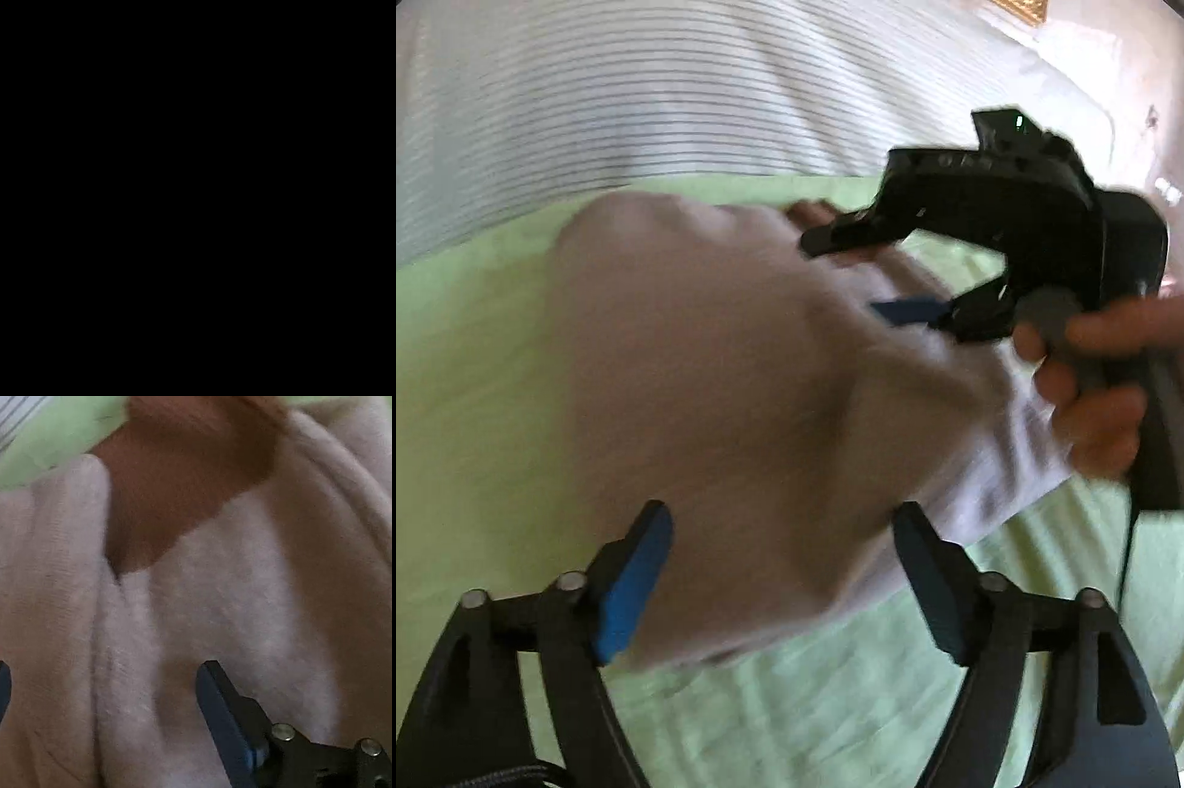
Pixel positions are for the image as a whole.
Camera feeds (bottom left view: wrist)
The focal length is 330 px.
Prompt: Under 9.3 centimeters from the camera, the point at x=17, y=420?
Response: no

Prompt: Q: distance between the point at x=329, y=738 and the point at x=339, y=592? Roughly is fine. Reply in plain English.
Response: roughly 5 centimeters

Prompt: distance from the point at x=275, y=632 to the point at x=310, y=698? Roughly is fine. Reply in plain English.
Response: It comes to 3 centimeters.

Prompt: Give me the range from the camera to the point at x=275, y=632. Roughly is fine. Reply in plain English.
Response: 13 centimeters, roughly.

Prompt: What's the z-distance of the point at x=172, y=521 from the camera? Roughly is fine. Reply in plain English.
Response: It's 15 centimeters away.

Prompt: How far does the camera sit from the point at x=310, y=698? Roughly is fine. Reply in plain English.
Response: The point at x=310, y=698 sits about 12 centimeters away.

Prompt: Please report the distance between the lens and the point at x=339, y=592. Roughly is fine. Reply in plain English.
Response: Roughly 12 centimeters from the viewpoint.

